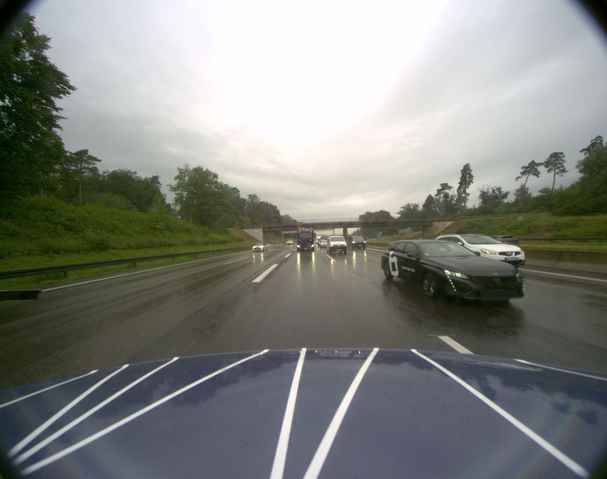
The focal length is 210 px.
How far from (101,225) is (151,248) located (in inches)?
164

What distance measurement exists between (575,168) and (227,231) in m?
66.6

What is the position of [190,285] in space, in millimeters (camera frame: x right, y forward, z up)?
(-4467, 8321, -1709)

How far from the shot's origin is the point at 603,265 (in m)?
7.48

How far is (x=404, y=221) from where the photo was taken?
198 ft

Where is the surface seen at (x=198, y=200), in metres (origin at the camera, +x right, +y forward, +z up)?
(-20.83, 41.72, 8.09)

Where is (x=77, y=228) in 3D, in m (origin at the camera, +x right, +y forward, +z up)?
(-17.43, 16.33, 0.99)

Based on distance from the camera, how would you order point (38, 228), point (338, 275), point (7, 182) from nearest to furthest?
point (338, 275)
point (7, 182)
point (38, 228)

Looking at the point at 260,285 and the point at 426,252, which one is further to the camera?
the point at 260,285

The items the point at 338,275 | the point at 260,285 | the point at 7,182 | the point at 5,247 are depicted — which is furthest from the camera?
the point at 7,182

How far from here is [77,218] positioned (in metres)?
17.2

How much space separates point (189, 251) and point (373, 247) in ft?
82.4

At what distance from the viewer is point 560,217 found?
32.8 meters

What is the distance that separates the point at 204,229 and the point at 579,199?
6393 cm

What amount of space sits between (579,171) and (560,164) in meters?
48.7

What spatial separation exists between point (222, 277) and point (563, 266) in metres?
14.3

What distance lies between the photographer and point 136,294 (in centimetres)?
723

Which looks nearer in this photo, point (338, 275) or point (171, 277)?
point (338, 275)

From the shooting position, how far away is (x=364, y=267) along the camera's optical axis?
11615 mm

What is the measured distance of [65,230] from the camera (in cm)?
1562

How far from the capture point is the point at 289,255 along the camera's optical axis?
2312 cm

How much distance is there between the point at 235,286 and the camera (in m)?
8.14

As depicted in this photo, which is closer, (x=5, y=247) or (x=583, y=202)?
(x=5, y=247)
